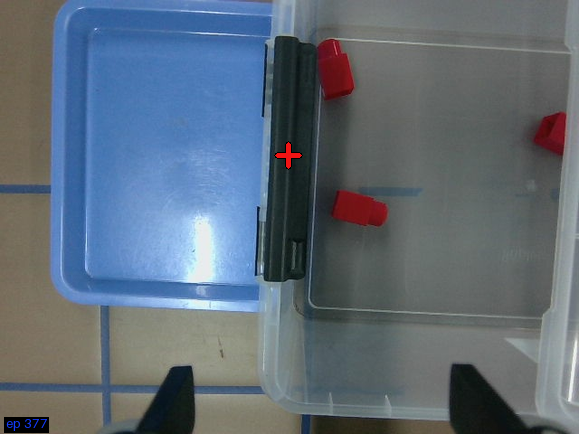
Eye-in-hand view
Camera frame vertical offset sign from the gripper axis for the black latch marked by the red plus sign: up
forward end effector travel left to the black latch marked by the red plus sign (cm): 16
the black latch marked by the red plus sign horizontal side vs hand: left
